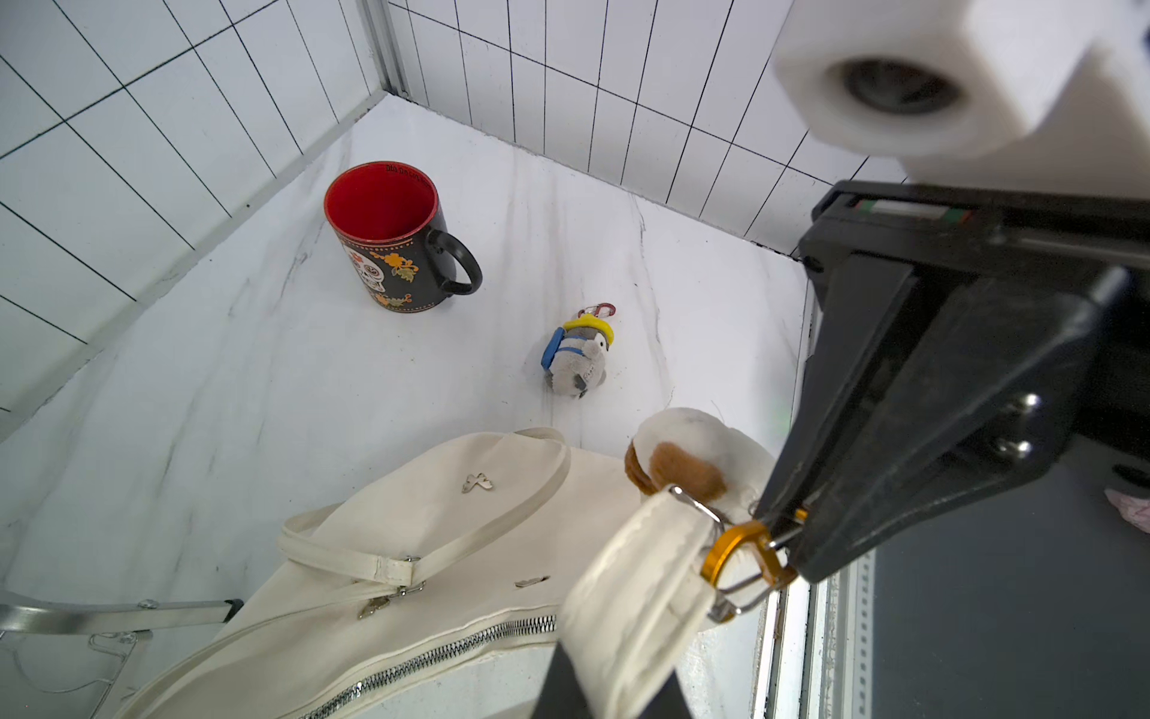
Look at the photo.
<question>Can I get the width of the small plush toy at pixel (572, 363), in inches?</question>
<answer>2.4 in</answer>
<question>Can I get the width of the black mug at pixel (381, 201), in inches?</question>
<answer>3.8 in</answer>
<question>Tell me how long the small plush toy at pixel (572, 363) is, end to end. Answer in inches.</question>
<answer>3.7 in</answer>
<question>How far into the scene is the small plush toy at pixel (572, 363), counting from the camera, in inches?</question>
<answer>16.1 in</answer>
<question>How far from the camera would you say the strap at pixel (393, 573) is, in inches?</question>
<answer>9.4 in</answer>
<question>Please compare the cream-white bag at pixel (305, 622) and the black mug at pixel (381, 201) and say which is nearer to the camera.</question>
<answer>the cream-white bag</answer>
